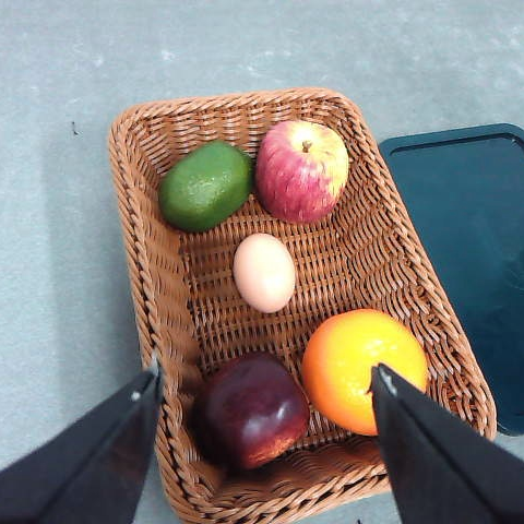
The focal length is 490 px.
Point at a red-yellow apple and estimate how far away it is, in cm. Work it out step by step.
Position in the image: (302, 170)
Opposite edges: (295, 223), (308, 121)
Size in the image = √((308 - 295)² + (223 - 121)²) = 103 px
Real size ≈ 7.7 cm
Distance from the camera = focal length · real size / size in the image = 490 · 7.7 / 103 = 36.6 cm
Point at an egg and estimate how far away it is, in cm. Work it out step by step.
Position in the image: (265, 272)
Opposite edges: (264, 234), (264, 312)
Size in the image = 312 - 234 = 78 px
Real size ≈ 5.7 cm
Distance from the camera = focal length · real size / size in the image = 490 · 5.7 / 78 = 35.8 cm
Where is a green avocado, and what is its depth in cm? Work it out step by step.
Position in the image: (205, 185)
Opposite edges: (166, 220), (246, 154)
Size in the image = √((246 - 166)² + (220 - 154)²) = 104 px
Real size ≈ 7.8 cm
Distance from the camera = focal length · real size / size in the image = 490 · 7.8 / 104 = 36.8 cm
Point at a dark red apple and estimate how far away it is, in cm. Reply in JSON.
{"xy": [249, 409], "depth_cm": 27.5}
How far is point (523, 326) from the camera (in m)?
0.396
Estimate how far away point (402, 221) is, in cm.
35.7
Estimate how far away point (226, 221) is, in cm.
40.2
